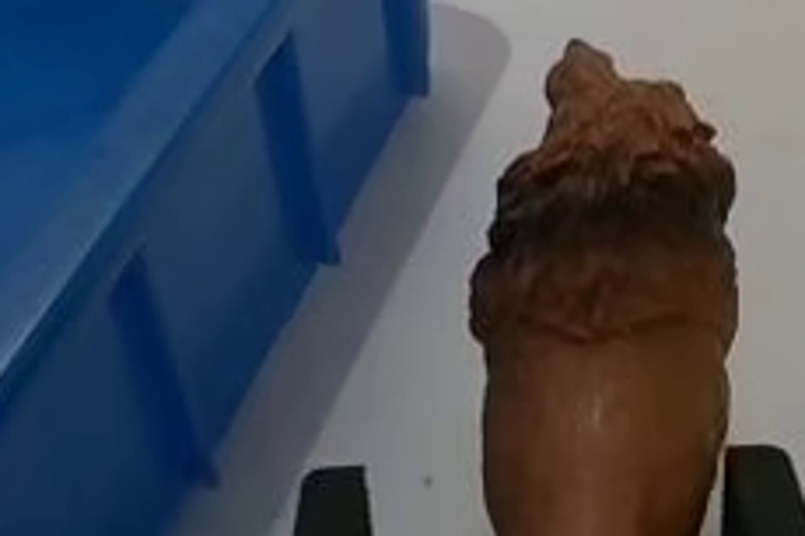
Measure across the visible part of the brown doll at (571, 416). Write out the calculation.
True size ≈ 3.1 cm
Edge pixels: (483, 416), (724, 418)
Size in pixels = sqrt((724 - 483)^2 + (418 - 416)^2) = 241 px
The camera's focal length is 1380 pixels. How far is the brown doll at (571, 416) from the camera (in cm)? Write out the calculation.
Depth = focal length * true size / size in pixels = 1380 * 3.1 / 241 = 17.8 cm
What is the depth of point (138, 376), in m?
0.184
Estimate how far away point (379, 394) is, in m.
0.228
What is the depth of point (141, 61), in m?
0.286
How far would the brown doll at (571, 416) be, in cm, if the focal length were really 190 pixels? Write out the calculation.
Depth = focal length * true size / size in pixels = 190 * 3.1 / 241 = 2.4 cm
